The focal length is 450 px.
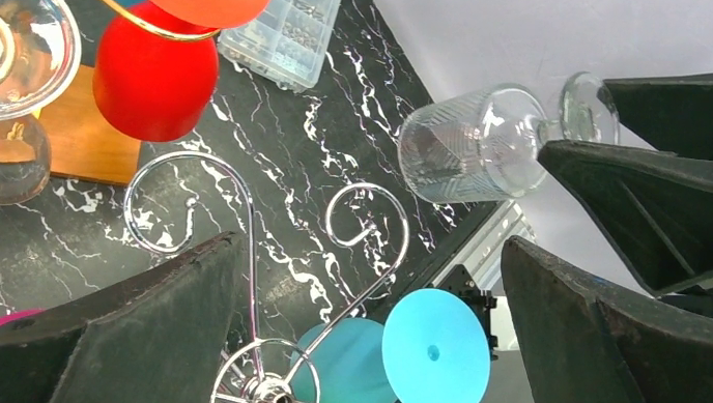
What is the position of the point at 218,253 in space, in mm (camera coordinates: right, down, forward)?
(-40, 15, 131)

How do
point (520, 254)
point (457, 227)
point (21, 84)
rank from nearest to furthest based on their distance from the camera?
1. point (520, 254)
2. point (21, 84)
3. point (457, 227)

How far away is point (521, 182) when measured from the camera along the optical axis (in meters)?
0.234

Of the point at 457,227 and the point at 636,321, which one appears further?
the point at 457,227

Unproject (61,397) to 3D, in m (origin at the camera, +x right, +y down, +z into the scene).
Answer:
(-0.043, 0.029, 0.068)

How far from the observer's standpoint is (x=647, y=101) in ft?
0.719

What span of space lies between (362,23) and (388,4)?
71 mm

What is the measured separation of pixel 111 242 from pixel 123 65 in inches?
10.44

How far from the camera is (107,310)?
0.280 feet

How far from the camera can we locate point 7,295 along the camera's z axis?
1.420 ft

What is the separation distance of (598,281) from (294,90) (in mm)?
577

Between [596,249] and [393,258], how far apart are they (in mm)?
375

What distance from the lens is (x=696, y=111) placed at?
205 millimetres

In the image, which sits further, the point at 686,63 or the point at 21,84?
the point at 686,63

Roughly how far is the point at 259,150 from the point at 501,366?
53.0 centimetres

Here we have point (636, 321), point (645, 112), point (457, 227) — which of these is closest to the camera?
point (636, 321)

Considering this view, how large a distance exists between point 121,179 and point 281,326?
0.251 m

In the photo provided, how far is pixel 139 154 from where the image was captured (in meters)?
0.506

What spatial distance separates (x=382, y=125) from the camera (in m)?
0.708

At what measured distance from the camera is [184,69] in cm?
28.8

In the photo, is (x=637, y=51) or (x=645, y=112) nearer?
(x=645, y=112)

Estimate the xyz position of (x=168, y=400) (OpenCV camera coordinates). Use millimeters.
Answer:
(-41, 44, 101)

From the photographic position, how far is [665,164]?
0.166 metres
